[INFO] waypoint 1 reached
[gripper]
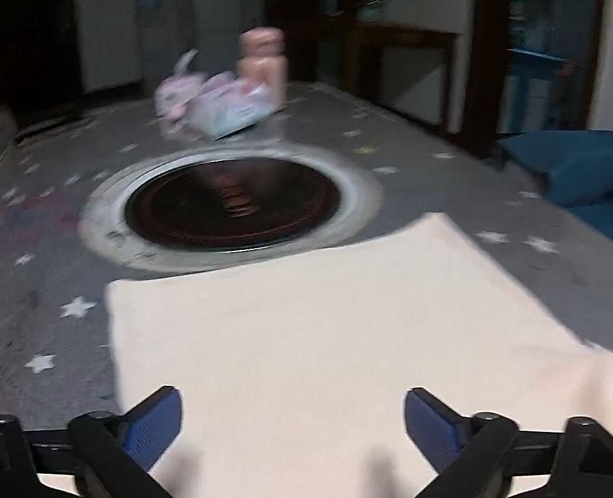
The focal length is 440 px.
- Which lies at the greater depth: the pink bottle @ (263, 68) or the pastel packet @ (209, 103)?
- The pink bottle lies farther out.
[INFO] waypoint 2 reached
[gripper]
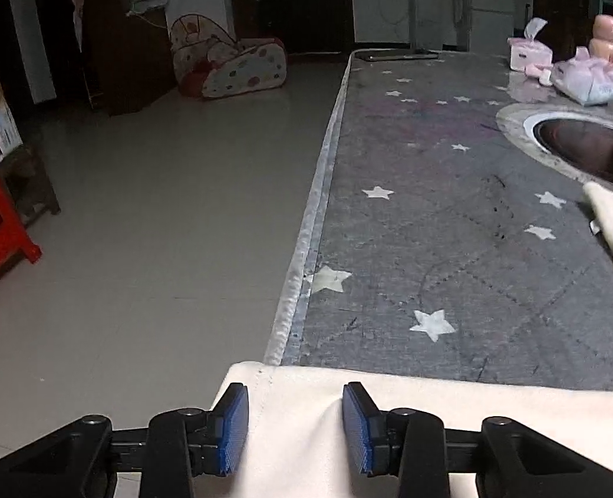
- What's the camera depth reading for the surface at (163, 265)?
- It's about 57.0 inches away.
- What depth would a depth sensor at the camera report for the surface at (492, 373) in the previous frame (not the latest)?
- It's about 9.3 inches away.
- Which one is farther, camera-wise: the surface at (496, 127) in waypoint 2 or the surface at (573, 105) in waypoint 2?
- Probably the surface at (573, 105) in waypoint 2.
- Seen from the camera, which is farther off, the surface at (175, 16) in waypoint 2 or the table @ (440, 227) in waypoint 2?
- The surface at (175, 16) in waypoint 2, by depth.
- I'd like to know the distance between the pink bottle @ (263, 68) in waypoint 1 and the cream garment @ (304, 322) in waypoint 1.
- 22.2 inches
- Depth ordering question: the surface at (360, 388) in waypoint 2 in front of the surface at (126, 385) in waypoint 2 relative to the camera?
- yep
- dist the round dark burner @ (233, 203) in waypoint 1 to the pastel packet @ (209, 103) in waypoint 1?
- About 9.2 inches, straight-line.
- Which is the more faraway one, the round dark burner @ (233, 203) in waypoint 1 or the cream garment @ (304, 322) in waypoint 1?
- the round dark burner
